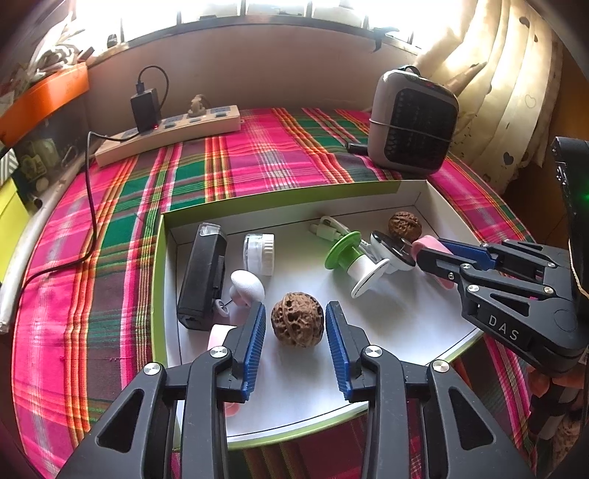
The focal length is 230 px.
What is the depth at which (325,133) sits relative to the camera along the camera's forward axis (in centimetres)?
32.7

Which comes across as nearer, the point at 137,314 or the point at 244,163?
the point at 137,314

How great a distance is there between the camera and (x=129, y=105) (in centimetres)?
32.6

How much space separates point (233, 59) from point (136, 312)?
0.485 meters

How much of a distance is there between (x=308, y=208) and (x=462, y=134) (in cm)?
69.9

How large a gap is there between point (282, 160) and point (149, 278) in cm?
19.3

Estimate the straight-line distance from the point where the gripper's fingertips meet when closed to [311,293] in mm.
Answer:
23

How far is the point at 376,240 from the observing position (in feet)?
0.484

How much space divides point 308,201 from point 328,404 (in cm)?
14.3

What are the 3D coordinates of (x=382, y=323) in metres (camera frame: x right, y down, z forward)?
(0.059, 0.049, 0.139)

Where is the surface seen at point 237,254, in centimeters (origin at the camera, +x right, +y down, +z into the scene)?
(-4.2, 0.2, 16.4)

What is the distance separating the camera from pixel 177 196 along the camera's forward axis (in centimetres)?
20.5

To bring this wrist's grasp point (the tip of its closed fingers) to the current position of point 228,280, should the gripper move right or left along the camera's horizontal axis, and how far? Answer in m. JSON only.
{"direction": "left", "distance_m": 0.045}

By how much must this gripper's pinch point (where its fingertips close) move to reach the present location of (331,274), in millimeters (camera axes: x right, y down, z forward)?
(27, -18, 29)

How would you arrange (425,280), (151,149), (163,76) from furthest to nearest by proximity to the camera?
1. (163,76)
2. (151,149)
3. (425,280)

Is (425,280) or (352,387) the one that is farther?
(425,280)

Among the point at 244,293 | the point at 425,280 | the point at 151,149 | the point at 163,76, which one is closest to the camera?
the point at 244,293

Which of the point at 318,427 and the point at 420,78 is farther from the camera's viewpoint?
the point at 420,78

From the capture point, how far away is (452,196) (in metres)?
0.253

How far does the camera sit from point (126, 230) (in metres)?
0.173

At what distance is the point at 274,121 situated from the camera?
348mm

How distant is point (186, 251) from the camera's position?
6.39 inches

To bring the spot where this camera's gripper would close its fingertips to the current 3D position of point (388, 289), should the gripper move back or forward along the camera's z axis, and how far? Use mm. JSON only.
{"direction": "forward", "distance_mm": 25}

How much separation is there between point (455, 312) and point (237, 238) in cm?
18.7

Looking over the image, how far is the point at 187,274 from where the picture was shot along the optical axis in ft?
0.392

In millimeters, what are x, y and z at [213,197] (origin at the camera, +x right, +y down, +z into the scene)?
(-78, -51, 204)

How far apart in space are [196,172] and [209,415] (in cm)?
24.6
